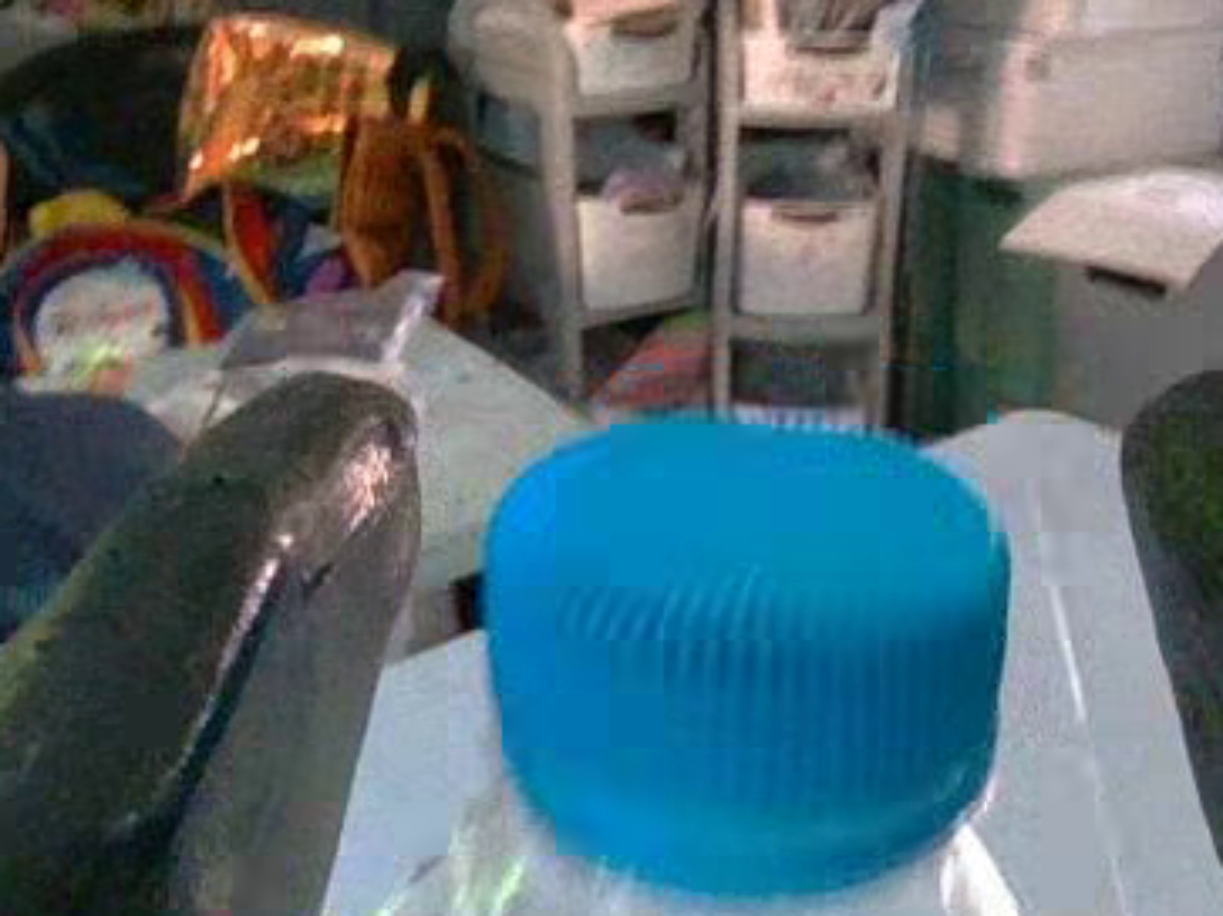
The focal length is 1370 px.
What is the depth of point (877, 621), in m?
0.069
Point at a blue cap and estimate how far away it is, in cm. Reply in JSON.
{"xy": [739, 641], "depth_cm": 6.9}
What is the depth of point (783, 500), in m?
0.079
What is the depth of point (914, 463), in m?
0.082
